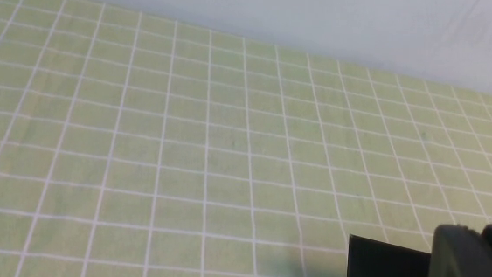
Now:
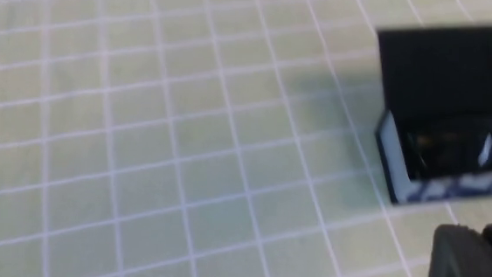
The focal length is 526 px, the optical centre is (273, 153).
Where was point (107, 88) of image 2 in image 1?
[97, 222]
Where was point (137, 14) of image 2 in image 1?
[144, 162]
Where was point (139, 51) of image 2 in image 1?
[136, 195]
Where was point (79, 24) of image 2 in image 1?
[89, 157]
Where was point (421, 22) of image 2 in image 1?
[386, 238]
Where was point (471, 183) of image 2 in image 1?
out of view
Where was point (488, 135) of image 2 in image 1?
out of view
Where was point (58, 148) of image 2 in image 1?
[33, 266]
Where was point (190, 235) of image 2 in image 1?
out of view
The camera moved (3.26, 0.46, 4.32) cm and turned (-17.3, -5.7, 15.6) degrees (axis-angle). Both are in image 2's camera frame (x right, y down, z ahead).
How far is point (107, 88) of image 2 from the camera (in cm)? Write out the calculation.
Match in image 1: (97, 222)
Lens distortion: small
Corrected for the turn = (97, 222) rotated by (17.3, 5.7, -15.6) degrees = (157, 101)
Shift in x = 157 - 107 = 50 px
Pixels from centre = 157 - 273 = -116 px
Depth = (focal length * move right - pixels from centre * move ahead) / shift = (526 * 3.26 - (-116) * 4.32) / 50 = (1714.76 - (-501.12)) / 50 = 2215.88 / 50 = 44.3 cm
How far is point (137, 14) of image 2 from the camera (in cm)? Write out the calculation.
Match in image 1: (144, 162)
Lens distortion: small
Corrected for the turn = (144, 162) rotated by (17.3, 5.7, -15.6) degrees = (180, 31)
Shift in x = 180 - 137 = 43 px
Pixels from centre = 180 - 273 = -93 px
Depth = (focal length * move right - pixels from centre * move ahead) / shift = (526 * 3.26 - (-93) * 4.32) / 43 = (1714.76 - (-401.76)) / 43 = 2116.52 / 43 = 49.2 cm
